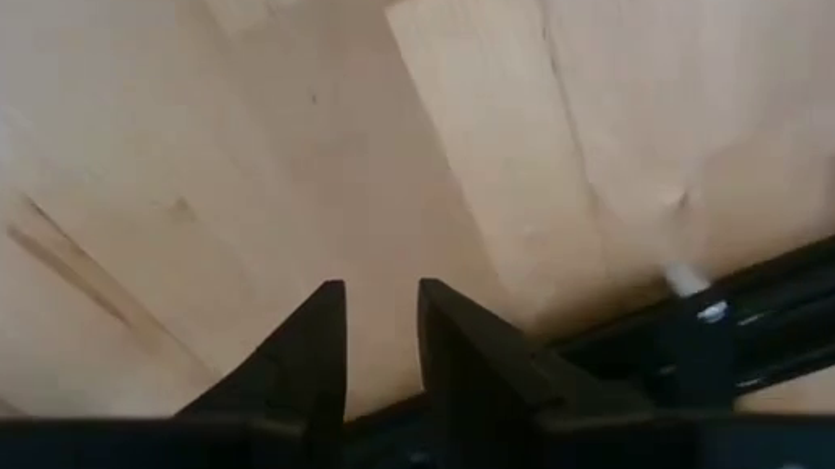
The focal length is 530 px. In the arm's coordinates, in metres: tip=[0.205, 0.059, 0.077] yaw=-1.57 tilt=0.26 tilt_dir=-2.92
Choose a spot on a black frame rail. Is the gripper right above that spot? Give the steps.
Black frame rail: at (732, 312)
Going straight down, the gripper lands at: (357, 120)
Gap right in the picture ≈ 0.186 m
Gap up in the picture ≈ -0.105 m
Picture right, in the arm's axes = (cos(yaw), sin(yaw)) = (cos(-1.57), sin(-1.57)) = (0.001, -1.000)
Picture up, in the arm's axes = (-sin(yaw), cos(yaw)) = (1.000, 0.001)
Move = gap right × picture right + gap up × picture up = 0.186 × (0.001, -1.000) + (-0.105) × (1.000, 0.001) = (-0.105, -0.186) m
New position = tip + move = (0.205, 0.059) + (-0.105, -0.186) = (0.100, -0.127) m
Distance to move = √((-0.105)² + (-0.186)²) = 0.214 m
Lined up (within 0.02 m)? 0.214 ≥ 0.02, so no
